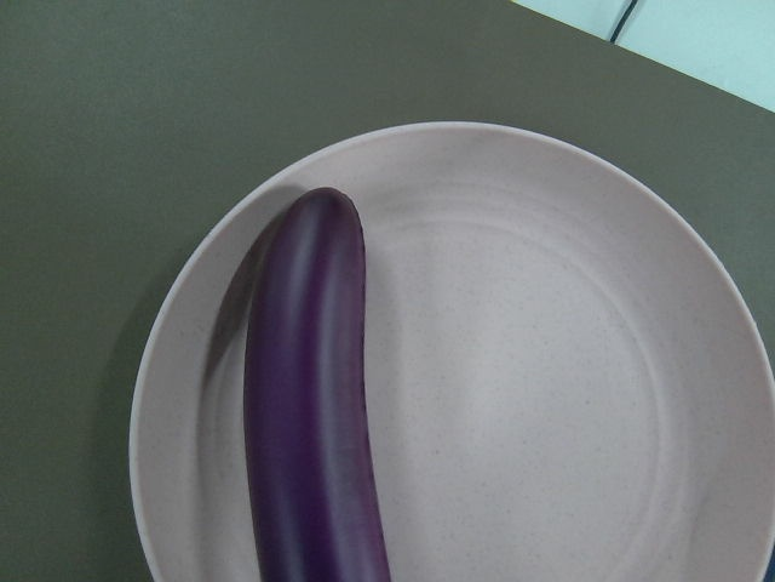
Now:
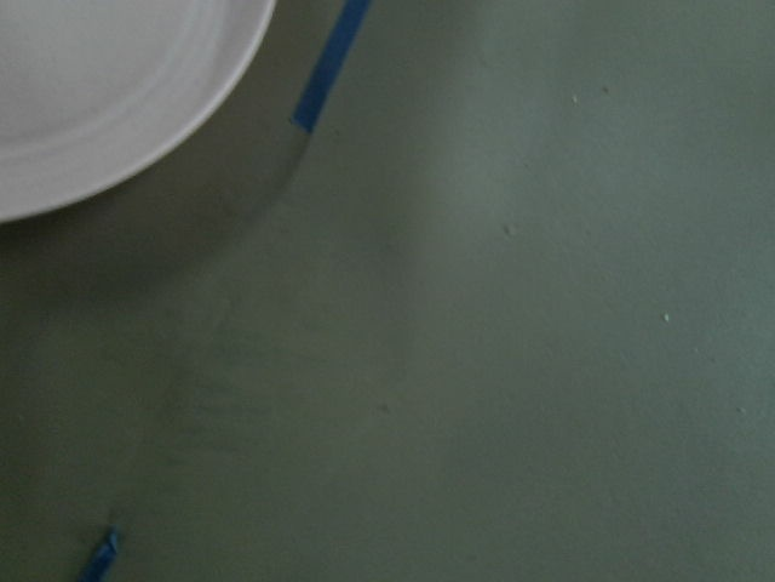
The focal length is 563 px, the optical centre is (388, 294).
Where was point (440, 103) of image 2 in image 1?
out of view
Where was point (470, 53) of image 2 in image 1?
out of view
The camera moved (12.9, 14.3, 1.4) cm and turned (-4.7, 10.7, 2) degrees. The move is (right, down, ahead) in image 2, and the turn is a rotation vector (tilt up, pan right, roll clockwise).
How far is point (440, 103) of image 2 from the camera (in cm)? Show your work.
Match in image 1: out of view, so can't triangulate
Estimated depth ≈ 25.0 cm
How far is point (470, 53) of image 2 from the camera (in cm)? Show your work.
Match in image 1: out of view, so can't triangulate
Estimated depth ≈ 25.6 cm
